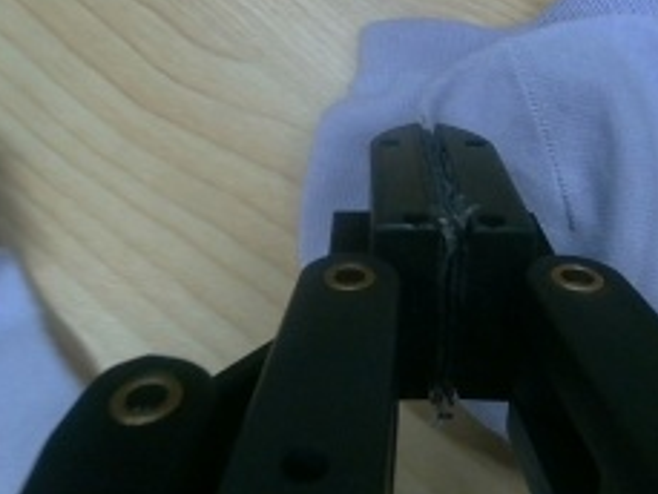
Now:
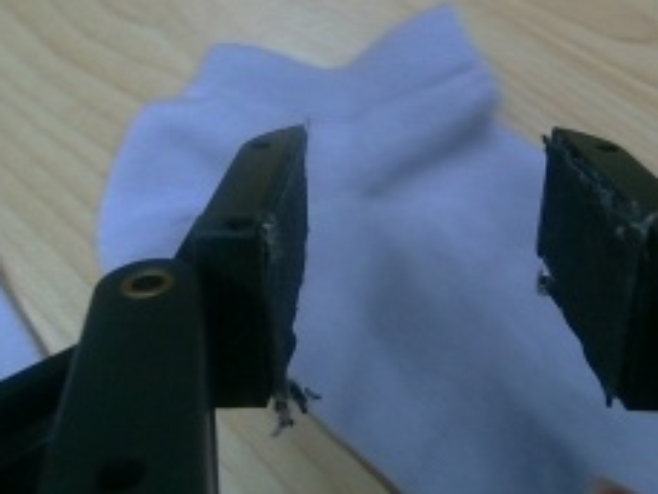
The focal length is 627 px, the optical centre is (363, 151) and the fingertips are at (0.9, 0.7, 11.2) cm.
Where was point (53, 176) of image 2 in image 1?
[154, 265]
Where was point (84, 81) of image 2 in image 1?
[177, 139]
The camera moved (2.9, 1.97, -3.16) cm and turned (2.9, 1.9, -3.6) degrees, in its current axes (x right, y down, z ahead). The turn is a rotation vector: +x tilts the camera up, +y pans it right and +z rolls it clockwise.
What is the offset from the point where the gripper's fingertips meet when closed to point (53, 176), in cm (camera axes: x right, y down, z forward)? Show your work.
Same point in image 1: (154, 265)
Lens distortion: small
Without the rotation = (154, 265) rotated by (-2.9, -1.9, 3.6) degrees = (120, 285)
Parallax in y = 285 - 176 = 109 px
Pixels from centre = 285 - 151 = 134 px
Depth = (focal length * move down - pixels from centre * move ahead) / parallax = (627 * 1.97 - 134 * (-3.16)) / 109 = (1235.19 - (-423.44)) / 109 = 1658.63 / 109 = 15.2 cm
Right of the camera = (x - centre x) * depth / focal length = (53 - 363) * 15.2 / 627 = -7.5 cm
Down from the camera = (y - centre y) * depth / focal length = (176 - 151) * 15.2 / 627 = 0.6 cm
From the fingertips = (right, down, depth) - fingertips = (-7.5, 0.6, 15.2) - (0.9, 0.7, 11.2) = (-8.4, -0.1, 4.0) cm
Is that point where the fingertips would close? no
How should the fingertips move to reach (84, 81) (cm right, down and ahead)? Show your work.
Same point in image 1: (177, 139)
Lens distortion: small
Without the rotation = (177, 139) rotated by (-2.9, -1.9, 3.6) degrees = (154, 158)
Parallax in y = 158 - 81 = 77 px
Pixels from centre = 158 - 151 = 7 px
Depth = (focal length * move down - pixels from centre * move ahead) / parallax = (627 * 1.97 - 7 * (-3.16)) / 77 = (1235.19 - (-22.12)) / 77 = 1257.31 / 77 = 16.3 cm
Right of the camera = (x - centre x) * depth / focal length = (84 - 363) * 16.3 / 627 = -7.3 cm
Down from the camera = (y - centre y) * depth / focal length = (81 - 151) * 16.3 / 627 = -1.8 cm
From the fingertips = (right, down, depth) - fingertips = (-7.3, -1.8, 16.3) - (0.9, 0.7, 11.2) = (-8.2, -2.5, 5.1) cm
Is that point where the fingertips would close? no
